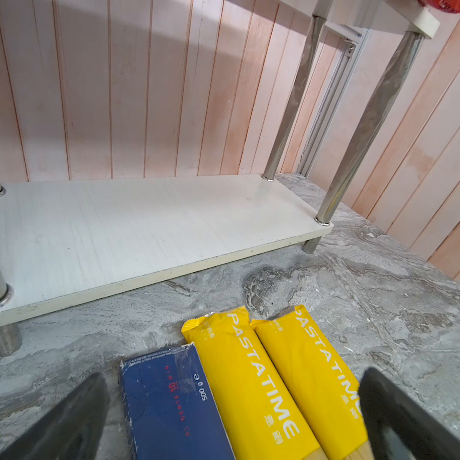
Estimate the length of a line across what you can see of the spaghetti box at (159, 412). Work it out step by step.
Actual span ~ 6.9 cm
Endpoints: (127, 419), (214, 401)
Span in pixels = sqrt((214 - 127)**2 + (419 - 401)**2) = 89 px
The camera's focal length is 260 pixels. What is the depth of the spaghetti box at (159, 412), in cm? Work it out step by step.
Depth = focal length * actual span / span in pixels = 260 * 6.9 / 89 = 20.2 cm
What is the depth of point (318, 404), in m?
0.258
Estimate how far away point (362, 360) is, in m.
0.344
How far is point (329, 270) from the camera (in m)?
0.480
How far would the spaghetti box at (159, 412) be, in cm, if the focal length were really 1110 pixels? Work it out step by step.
Depth = focal length * actual span / span in pixels = 1110 * 6.9 / 89 = 86.1 cm
